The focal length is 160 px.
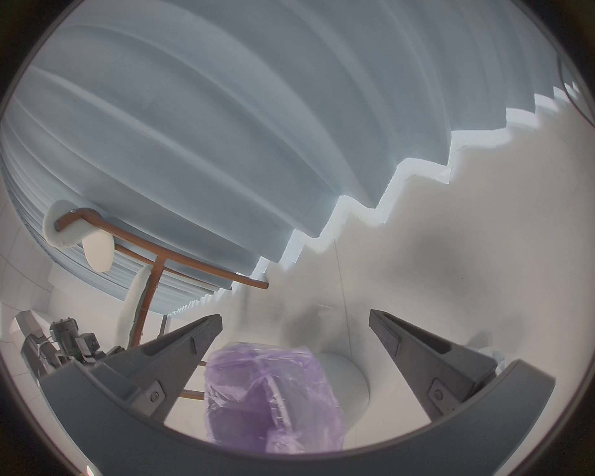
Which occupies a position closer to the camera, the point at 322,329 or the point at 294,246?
the point at 322,329

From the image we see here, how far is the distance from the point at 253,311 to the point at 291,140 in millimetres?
608

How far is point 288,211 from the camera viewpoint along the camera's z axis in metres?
0.404

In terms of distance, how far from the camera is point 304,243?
565 mm

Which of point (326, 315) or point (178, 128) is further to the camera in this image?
point (326, 315)

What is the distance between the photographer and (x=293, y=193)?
0.394m

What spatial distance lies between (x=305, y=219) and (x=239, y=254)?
34.8 cm

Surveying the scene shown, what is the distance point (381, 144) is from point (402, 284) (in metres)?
0.317

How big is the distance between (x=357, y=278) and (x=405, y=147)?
0.357m

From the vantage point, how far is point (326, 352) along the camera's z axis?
332 millimetres

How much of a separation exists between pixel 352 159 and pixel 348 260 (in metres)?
0.248

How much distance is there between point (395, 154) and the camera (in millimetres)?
350

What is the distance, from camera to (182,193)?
356mm

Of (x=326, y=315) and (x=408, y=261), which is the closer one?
(x=408, y=261)

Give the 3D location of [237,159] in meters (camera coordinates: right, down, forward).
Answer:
(-0.124, -0.165, 0.302)

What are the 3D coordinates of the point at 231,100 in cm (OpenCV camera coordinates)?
(-13.4, -27.9, 24.7)

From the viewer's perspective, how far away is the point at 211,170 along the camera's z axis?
292 millimetres

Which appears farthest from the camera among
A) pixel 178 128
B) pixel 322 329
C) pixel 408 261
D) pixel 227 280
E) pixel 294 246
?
pixel 227 280

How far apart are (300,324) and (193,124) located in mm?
543

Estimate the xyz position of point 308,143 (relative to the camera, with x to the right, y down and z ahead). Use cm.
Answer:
(2.4, -19.6, 30.1)

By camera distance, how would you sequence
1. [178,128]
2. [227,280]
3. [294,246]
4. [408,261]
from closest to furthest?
[178,128] < [408,261] < [294,246] < [227,280]

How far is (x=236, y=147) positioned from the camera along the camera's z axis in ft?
0.954

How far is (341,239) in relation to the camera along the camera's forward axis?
459 mm
